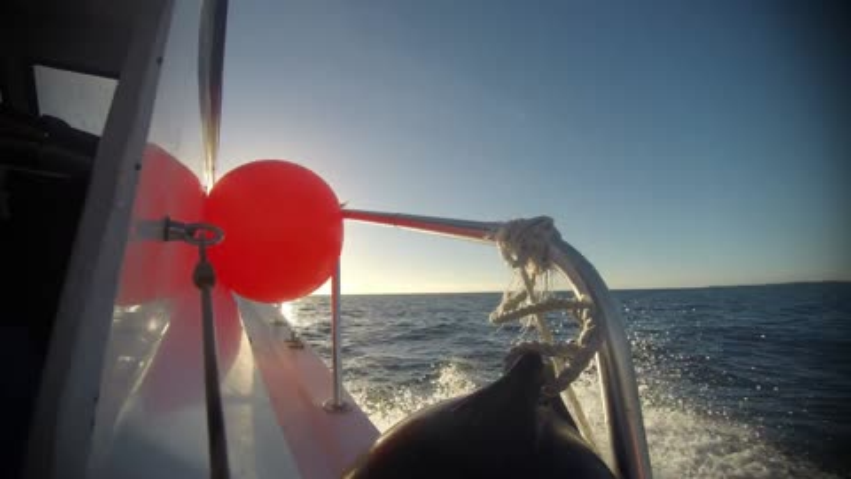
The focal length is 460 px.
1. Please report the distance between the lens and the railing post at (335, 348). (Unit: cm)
154.4 cm
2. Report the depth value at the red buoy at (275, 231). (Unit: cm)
110.8 cm
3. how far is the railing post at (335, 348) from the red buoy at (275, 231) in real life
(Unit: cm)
58.5 cm
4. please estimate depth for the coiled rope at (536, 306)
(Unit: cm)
79.4 cm
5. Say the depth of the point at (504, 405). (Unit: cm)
62.9 cm
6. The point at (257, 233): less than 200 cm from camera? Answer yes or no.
Yes
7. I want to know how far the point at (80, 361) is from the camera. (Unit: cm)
51.6 cm
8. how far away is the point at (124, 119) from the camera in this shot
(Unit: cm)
59.2 cm
